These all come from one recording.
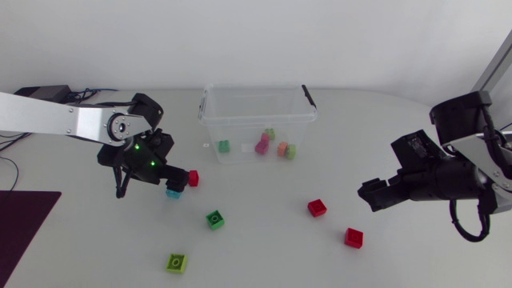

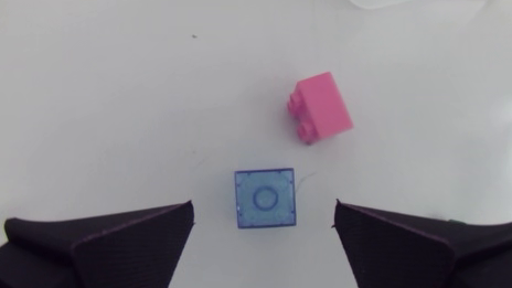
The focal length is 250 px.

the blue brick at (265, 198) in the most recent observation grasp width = 3.1 cm.
